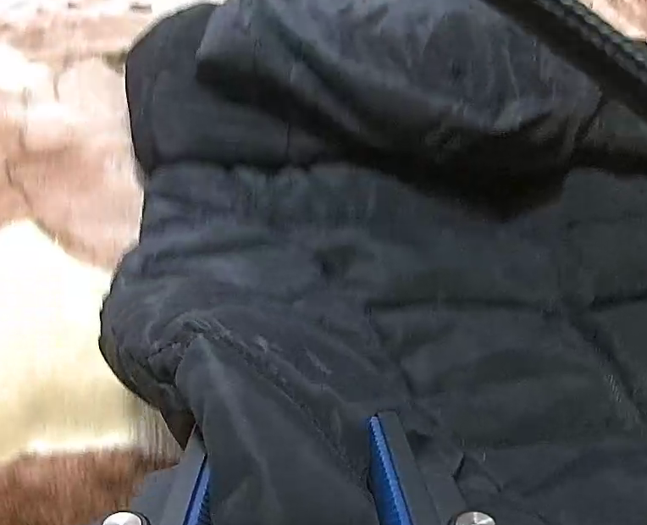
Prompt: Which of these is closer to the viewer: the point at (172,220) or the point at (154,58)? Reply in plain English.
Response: The point at (172,220) is closer.

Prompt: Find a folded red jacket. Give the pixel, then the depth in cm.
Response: I can't find the folded red jacket in this picture.

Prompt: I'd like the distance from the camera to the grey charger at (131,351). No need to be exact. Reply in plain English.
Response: The camera can't see the grey charger from here.

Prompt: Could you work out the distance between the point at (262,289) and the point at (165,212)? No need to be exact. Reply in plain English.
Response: 9 cm or so.

